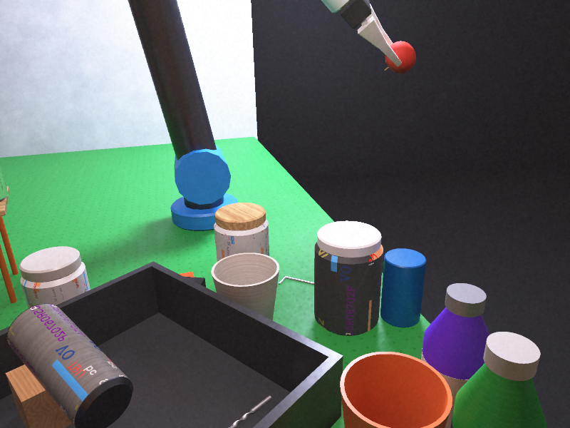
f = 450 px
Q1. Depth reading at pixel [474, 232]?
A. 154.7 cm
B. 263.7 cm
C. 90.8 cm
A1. B

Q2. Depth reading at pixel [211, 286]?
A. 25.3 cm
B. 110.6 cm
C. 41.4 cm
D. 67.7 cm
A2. D

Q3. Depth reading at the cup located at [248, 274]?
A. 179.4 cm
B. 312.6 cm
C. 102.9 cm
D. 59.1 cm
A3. D

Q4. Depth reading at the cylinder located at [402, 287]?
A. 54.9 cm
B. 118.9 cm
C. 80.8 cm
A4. A

